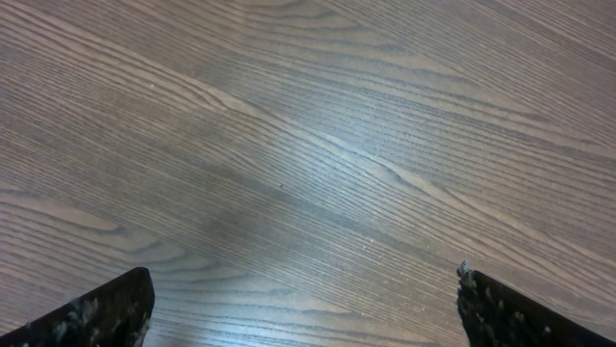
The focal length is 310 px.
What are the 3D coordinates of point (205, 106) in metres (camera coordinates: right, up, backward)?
(-0.104, 0.067, -0.312)

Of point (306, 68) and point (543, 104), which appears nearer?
point (306, 68)

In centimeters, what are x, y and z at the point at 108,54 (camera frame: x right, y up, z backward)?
(-19.5, 11.6, -30.0)

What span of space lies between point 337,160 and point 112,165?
0.734ft

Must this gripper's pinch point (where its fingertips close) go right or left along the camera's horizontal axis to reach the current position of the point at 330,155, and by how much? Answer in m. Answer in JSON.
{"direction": "right", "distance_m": 0.023}

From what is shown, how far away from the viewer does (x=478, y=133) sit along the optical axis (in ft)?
1.140

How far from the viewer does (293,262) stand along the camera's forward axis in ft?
1.074

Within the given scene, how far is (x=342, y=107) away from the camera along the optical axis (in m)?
0.328

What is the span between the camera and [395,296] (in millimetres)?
342

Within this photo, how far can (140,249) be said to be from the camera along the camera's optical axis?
30.9 cm

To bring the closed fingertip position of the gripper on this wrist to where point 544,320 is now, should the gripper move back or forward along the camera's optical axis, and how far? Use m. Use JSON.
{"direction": "back", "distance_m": 0.030}

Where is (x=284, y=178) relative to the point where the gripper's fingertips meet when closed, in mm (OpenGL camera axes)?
(-24, 29, -228)

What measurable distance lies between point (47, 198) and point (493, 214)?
46.4 centimetres

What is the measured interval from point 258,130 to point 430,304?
267 mm

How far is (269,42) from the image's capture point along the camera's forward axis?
1.042 ft

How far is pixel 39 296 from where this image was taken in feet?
0.985

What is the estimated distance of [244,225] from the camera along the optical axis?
0.320 m

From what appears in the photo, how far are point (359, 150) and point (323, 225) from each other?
8.7 centimetres

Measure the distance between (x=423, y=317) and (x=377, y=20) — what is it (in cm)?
32.7

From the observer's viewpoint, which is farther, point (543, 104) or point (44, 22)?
point (543, 104)

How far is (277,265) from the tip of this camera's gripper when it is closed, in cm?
24.0

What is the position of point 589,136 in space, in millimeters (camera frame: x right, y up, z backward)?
(330, 44, -364)

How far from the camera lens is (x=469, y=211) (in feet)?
1.144

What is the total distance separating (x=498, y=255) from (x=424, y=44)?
251 millimetres
